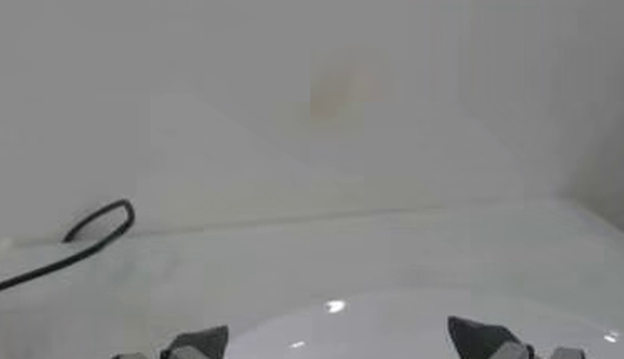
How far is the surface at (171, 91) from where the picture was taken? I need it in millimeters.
581
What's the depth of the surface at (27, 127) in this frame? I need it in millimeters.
591
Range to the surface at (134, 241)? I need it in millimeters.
618
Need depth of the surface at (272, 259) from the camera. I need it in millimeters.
542
